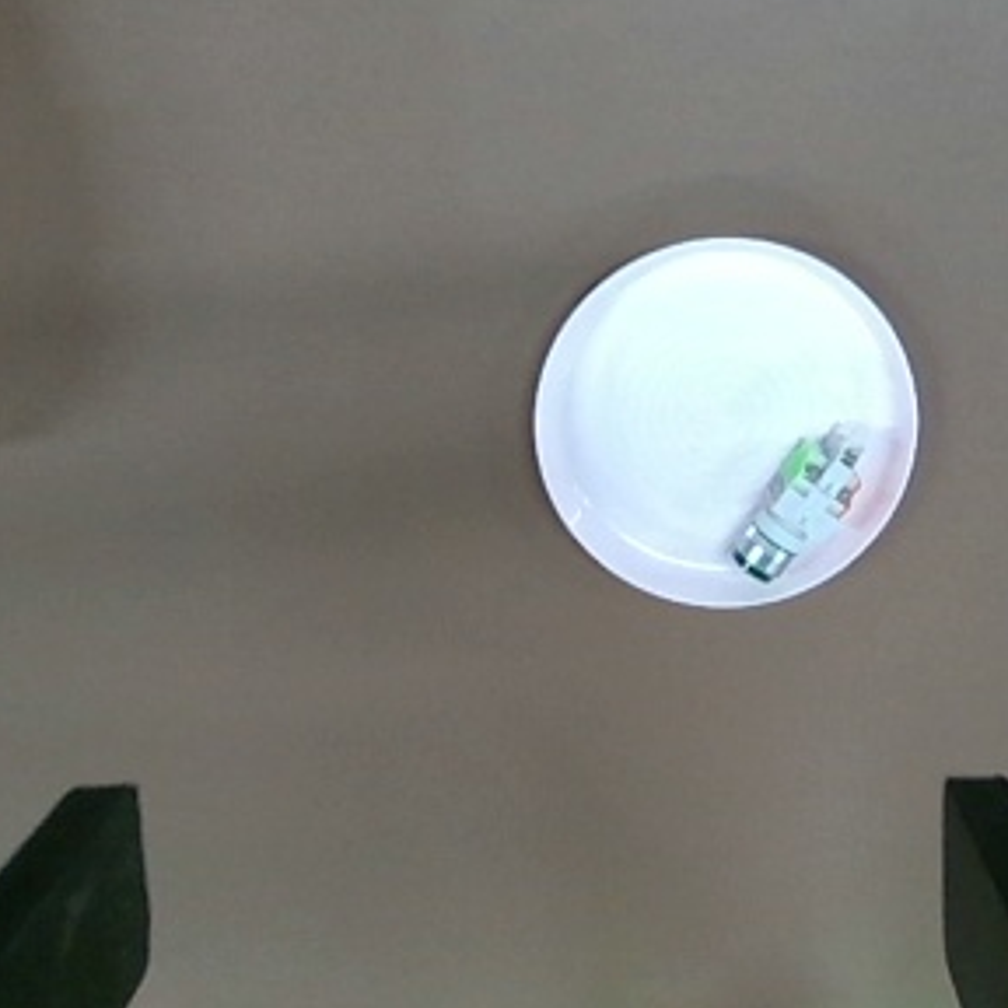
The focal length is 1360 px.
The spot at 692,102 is 0.0 centimeters above the table.
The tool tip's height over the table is 50.0 centimeters.
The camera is 64.9 centimeters above the table.
